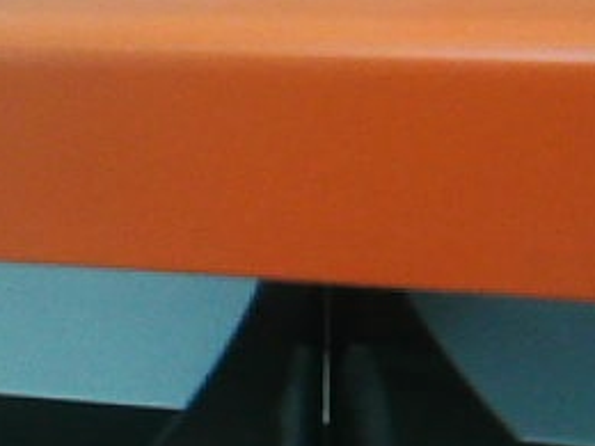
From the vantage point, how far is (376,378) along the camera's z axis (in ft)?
0.302

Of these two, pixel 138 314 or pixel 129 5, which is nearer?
pixel 129 5

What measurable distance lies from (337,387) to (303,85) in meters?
0.028

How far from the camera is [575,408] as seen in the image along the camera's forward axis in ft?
0.477

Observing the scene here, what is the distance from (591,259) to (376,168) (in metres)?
0.017

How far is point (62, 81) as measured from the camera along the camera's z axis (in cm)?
8.5

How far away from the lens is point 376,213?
8.5 centimetres

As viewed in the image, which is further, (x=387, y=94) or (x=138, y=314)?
(x=138, y=314)

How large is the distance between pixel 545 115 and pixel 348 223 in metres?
0.017

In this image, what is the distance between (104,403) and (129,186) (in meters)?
0.078

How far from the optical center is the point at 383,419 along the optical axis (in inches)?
3.38

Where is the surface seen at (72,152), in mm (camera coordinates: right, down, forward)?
(-18, -6, 88)

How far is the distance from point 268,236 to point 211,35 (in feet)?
0.056

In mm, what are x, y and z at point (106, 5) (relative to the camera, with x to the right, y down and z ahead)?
(-15, -17, 88)

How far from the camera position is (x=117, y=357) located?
0.155 metres

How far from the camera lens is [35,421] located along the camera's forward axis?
0.541 ft

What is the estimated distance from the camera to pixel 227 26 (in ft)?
0.272

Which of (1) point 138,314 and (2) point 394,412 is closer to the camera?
(2) point 394,412

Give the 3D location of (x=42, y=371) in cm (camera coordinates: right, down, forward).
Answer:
(-3.5, 2.0, 16.0)

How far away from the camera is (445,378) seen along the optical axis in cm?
9.2

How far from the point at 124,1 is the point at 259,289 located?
0.111 feet
